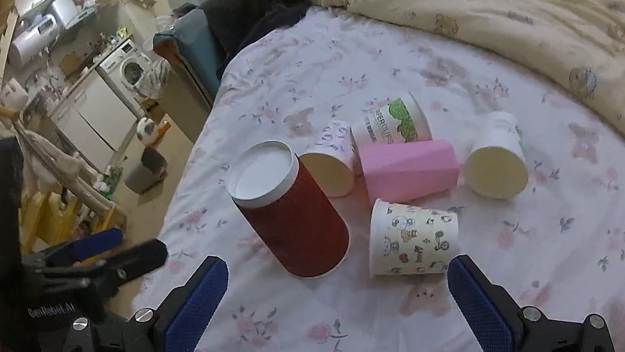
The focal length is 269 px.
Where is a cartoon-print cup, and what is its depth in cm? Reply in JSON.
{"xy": [414, 238], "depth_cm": 19.8}
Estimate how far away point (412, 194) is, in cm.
25.9
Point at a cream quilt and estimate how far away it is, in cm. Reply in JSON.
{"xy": [522, 6], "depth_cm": 35.5}
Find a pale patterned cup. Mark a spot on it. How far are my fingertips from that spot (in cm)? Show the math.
Where the fingertips would meet: pixel (340, 255), depth ≈ 12.9 cm
Pale patterned cup: pixel (333, 158), depth ≈ 27.3 cm
Ahead = object depth - fingertip depth = 27.3 - 12.9 = 14.4 cm
Right of the fingertips ≈ -0.5 cm
Down from the fingertips ≈ -6.0 cm
Distance = sqrt(ahead^2 + right^2 + down^2) = sqrt(14.4^2 + (-0.5)^2 + (-6.0)^2) = 15.6 cm
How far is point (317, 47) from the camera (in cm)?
56.7
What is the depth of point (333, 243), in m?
0.244
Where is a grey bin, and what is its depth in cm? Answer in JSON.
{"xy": [146, 165], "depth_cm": 123.1}
